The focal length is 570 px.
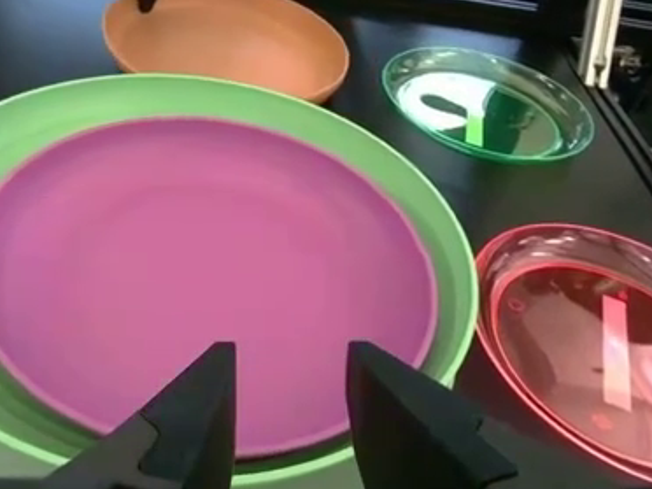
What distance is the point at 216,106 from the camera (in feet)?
1.062

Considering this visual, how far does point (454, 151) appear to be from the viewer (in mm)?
417

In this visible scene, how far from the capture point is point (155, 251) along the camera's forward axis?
27.1 centimetres

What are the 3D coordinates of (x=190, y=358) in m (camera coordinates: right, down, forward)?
(-0.058, 0.048, 0.234)

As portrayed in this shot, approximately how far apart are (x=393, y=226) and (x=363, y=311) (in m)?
0.049

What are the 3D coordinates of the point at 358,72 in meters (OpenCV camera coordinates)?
(0.024, -0.139, 0.474)

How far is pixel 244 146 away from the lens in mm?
316

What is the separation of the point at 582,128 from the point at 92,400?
0.407m

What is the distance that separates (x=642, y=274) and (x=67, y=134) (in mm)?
327

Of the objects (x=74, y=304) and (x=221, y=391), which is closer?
(x=221, y=391)

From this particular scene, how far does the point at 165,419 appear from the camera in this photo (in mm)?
69

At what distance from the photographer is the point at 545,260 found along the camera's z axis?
0.342 meters

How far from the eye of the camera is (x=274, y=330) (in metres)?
0.254

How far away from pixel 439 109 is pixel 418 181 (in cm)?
16.4

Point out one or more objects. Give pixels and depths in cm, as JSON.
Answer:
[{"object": "purple plate", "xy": [195, 260], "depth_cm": 27.4}]

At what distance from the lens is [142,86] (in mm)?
310

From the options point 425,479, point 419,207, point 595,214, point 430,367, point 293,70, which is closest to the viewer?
point 425,479

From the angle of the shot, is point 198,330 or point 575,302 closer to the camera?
point 198,330
